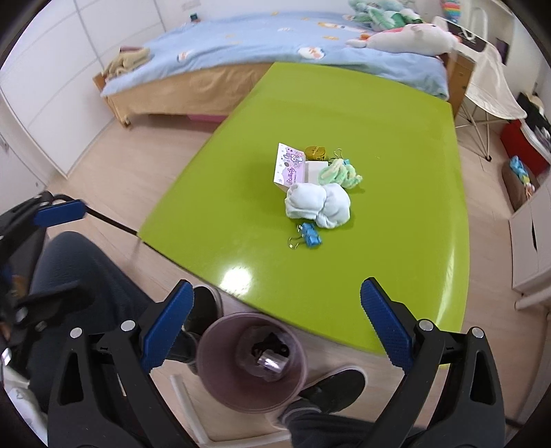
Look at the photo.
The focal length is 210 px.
Distance of the spot at pixel (362, 390) from the lens? Use mm. Answer in JSON.
=> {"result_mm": 385}
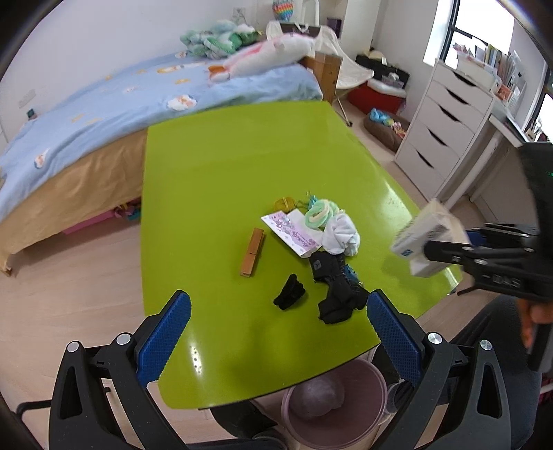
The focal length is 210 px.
Distance of the spot at pixel (407, 245) from the lens? Use mm. Answer in JSON.
=> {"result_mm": 177}
